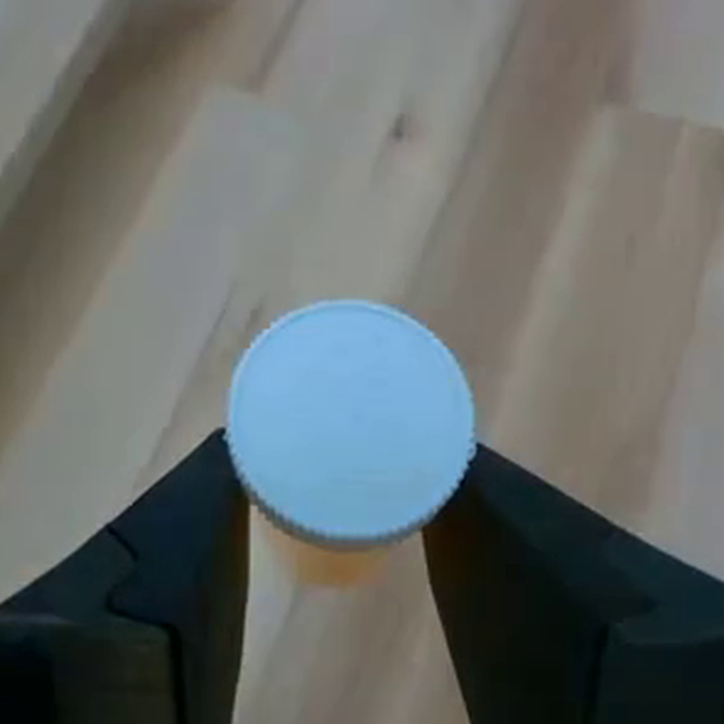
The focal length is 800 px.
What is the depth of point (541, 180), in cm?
25.3
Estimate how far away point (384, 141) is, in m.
0.27
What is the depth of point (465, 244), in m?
0.25
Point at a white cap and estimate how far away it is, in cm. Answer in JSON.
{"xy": [352, 401], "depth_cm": 8.3}
